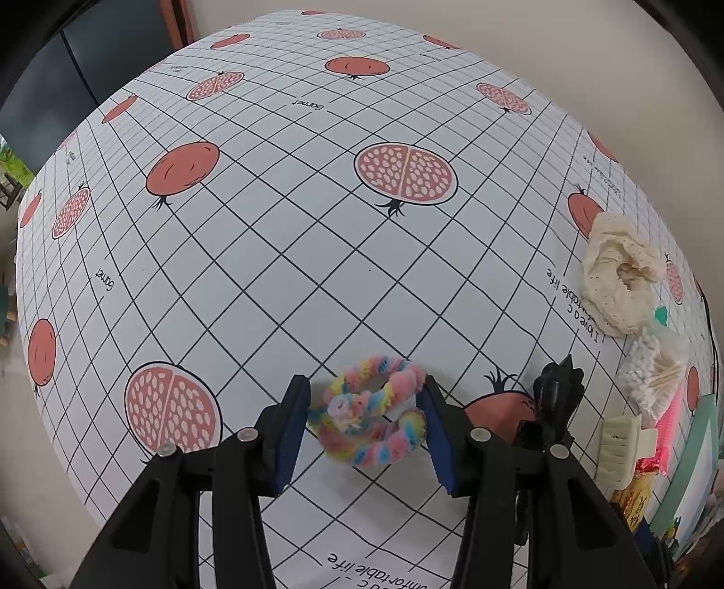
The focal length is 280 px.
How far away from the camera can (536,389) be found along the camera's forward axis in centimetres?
12.5

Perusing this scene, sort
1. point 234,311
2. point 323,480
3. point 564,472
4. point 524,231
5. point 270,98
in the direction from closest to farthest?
point 564,472 → point 323,480 → point 234,311 → point 524,231 → point 270,98

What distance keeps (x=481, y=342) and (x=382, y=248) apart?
0.075 metres

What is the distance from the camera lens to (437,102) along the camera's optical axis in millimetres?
201

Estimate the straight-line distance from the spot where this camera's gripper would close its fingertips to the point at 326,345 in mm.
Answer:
25

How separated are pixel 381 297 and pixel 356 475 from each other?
0.300 ft

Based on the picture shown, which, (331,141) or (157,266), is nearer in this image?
(157,266)

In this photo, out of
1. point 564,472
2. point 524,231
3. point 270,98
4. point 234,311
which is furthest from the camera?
point 270,98

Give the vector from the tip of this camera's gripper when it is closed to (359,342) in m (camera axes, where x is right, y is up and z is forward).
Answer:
(0.000, 0.019, 0.007)

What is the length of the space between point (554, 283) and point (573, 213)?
0.085 m

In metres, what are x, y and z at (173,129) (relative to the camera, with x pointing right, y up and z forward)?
(-0.182, 0.176, 0.181)

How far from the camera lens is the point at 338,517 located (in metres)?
0.111

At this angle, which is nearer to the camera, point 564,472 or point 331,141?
point 564,472

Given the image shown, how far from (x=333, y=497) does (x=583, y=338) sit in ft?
0.604

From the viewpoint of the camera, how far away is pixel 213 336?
13.3cm

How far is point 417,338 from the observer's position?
0.139m

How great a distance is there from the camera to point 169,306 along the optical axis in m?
0.135

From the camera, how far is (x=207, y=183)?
0.528ft

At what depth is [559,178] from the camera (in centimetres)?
18.7

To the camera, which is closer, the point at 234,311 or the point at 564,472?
the point at 564,472

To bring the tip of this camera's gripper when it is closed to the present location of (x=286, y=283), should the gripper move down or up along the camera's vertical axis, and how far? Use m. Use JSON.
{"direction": "up", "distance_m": 0.049}

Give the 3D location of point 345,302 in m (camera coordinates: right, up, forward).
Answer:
(-0.008, 0.004, 0.142)

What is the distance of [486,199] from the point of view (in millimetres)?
169

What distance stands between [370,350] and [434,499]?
0.087 metres

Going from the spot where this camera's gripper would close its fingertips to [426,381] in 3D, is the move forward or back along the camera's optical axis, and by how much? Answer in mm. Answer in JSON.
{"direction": "back", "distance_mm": 22}

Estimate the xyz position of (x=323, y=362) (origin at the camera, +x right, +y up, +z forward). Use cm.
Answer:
(-1.8, -2.5, 13.3)

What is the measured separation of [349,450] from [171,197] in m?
0.200
